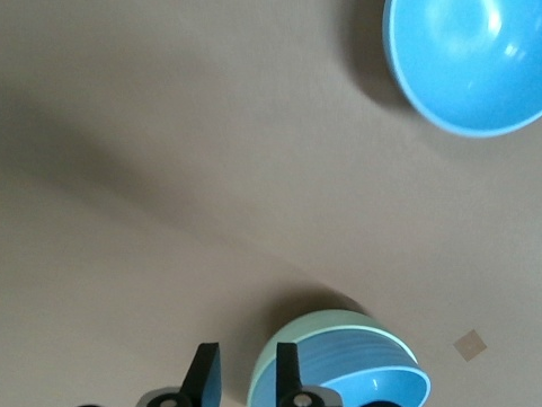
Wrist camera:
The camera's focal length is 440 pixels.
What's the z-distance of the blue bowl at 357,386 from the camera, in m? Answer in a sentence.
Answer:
The estimated depth of the blue bowl at 357,386 from the camera is 0.338 m.
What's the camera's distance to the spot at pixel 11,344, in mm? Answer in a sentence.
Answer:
The distance between the lens and the spot at pixel 11,344 is 334 mm.
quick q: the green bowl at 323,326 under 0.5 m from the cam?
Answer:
yep
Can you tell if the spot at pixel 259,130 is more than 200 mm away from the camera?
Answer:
yep
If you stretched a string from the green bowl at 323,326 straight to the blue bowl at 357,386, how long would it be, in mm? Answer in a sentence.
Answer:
The straight-line distance between the green bowl at 323,326 and the blue bowl at 357,386 is 70 mm.
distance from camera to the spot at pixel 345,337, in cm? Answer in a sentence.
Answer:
The spot at pixel 345,337 lies at roughly 29.7 cm from the camera.
